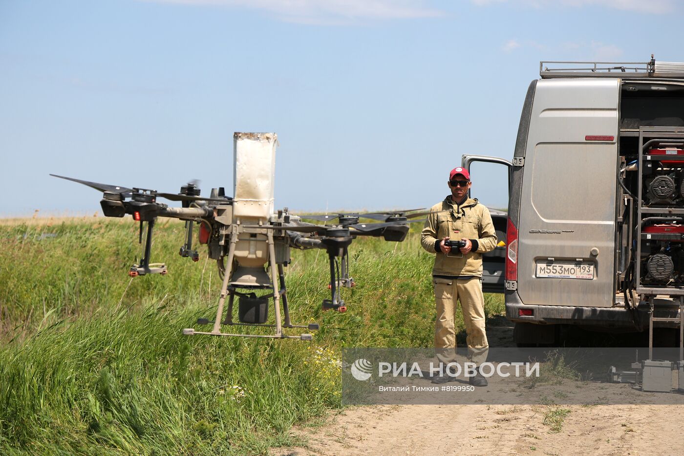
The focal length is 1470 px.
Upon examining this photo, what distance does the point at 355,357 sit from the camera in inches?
632

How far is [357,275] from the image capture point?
22.0 meters

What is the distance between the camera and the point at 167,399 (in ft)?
37.1

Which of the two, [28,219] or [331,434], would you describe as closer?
[331,434]

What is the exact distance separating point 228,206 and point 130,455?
251cm

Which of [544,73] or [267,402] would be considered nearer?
[267,402]

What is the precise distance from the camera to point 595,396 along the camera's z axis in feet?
45.2

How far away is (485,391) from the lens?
14453mm

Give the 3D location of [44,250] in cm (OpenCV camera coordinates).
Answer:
(-544, 41, 2680)

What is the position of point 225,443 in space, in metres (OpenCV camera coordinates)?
(-0.85, 1.57, 10.69)

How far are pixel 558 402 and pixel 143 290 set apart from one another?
475 inches

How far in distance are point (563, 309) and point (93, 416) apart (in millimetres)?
5637

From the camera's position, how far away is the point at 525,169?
15.1m

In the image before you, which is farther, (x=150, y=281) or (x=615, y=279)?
(x=150, y=281)

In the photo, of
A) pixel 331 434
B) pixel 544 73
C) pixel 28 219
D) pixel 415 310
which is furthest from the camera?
pixel 28 219

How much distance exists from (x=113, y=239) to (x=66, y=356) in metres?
17.4

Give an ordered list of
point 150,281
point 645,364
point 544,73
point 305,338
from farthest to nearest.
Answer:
point 150,281 > point 544,73 > point 645,364 > point 305,338

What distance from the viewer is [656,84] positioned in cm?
1516

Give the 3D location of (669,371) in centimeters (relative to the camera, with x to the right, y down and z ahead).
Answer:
(308, 135, 1382)

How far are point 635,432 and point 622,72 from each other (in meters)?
6.21

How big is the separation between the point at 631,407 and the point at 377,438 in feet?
8.37

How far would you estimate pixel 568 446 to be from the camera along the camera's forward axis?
1103 cm

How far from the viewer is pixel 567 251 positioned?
14.9m
